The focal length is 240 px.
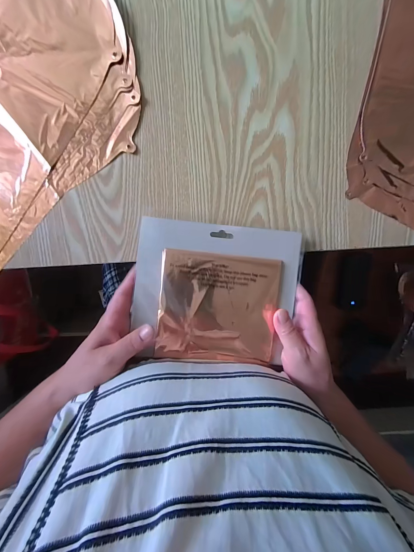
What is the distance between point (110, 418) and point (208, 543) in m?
0.102

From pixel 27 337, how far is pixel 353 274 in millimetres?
1002

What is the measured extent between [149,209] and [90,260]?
99mm

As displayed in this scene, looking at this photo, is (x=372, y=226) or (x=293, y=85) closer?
(x=293, y=85)

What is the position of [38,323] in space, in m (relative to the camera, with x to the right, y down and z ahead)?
(-0.542, 0.152, 0.770)

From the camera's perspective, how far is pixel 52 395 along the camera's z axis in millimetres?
246

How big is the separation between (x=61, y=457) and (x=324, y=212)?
363 mm

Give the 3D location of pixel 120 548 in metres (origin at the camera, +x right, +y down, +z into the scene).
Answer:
(-0.048, 0.151, 0.133)

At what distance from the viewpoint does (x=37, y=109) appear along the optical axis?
10.52 inches

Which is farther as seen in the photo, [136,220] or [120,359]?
[136,220]

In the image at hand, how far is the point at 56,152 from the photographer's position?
0.280 metres

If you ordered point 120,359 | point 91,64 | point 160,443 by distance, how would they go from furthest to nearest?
1. point 91,64
2. point 120,359
3. point 160,443

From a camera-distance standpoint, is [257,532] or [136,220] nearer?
[257,532]

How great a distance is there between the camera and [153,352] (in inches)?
10.91

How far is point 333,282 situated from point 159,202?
0.579 m

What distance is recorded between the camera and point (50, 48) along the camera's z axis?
10.45 inches

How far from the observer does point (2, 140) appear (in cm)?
27.4

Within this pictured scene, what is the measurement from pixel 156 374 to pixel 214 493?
0.330ft

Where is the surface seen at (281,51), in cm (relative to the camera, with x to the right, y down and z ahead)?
(8.7, -26.1, 27.9)

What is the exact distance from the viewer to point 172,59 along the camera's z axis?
0.900 ft

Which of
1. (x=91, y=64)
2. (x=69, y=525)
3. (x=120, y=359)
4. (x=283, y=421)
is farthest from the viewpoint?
(x=91, y=64)

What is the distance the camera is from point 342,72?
28.6 cm

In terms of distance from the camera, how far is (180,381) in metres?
0.222
